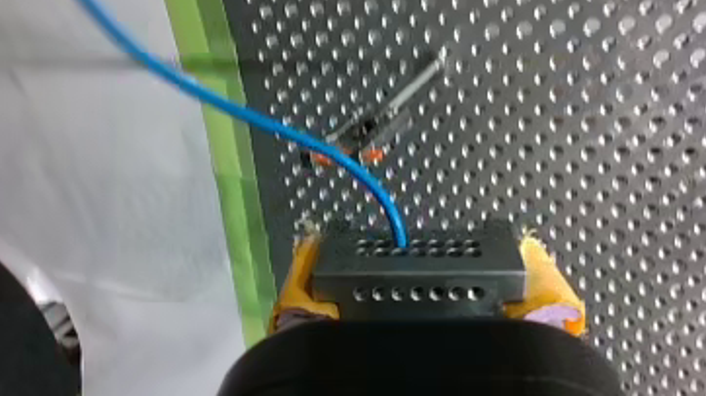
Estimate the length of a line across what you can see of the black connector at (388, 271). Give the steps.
Physical size ≈ 4.0 cm
Opposite edges: (314, 274), (523, 268)
Size in pixels = √((523 − 314)² + (274 − 268)²) = 209 px
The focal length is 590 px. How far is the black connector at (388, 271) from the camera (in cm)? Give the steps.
Depth = focal length × physical size ÷ size in pixels = 590 × 4.0 ÷ 209 = 11.3 cm
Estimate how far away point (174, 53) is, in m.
0.456
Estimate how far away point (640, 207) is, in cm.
39.1
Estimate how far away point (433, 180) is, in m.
0.430
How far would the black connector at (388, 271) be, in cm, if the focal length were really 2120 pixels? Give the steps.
Depth = focal length × physical size ÷ size in pixels = 2120 × 4.0 ÷ 209 = 40.6 cm
